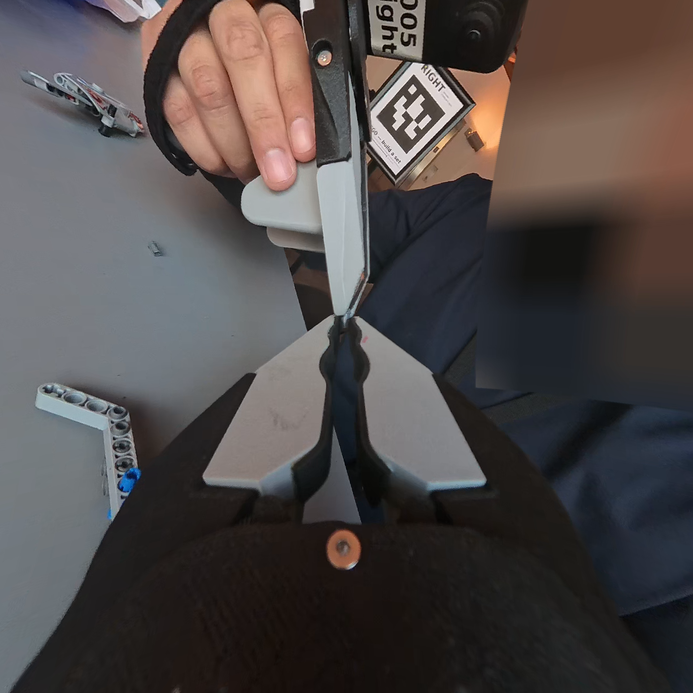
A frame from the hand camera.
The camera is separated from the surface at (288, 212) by 14 cm.
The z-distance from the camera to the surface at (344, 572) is 5 cm.
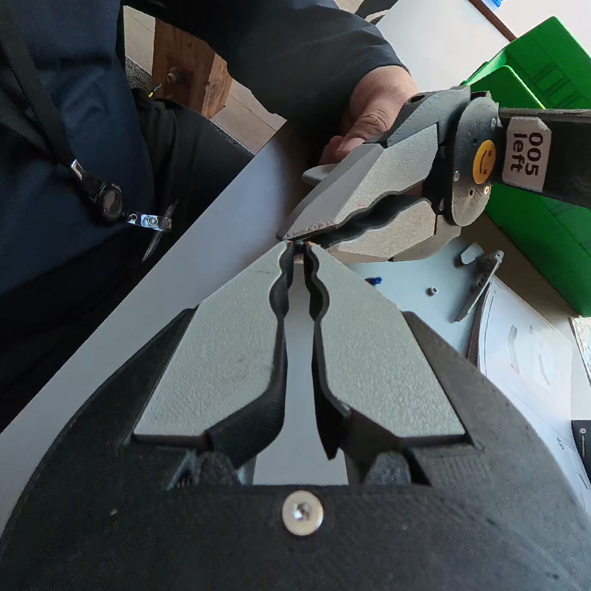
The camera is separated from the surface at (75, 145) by 24 cm.
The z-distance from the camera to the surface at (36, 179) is 21 cm.
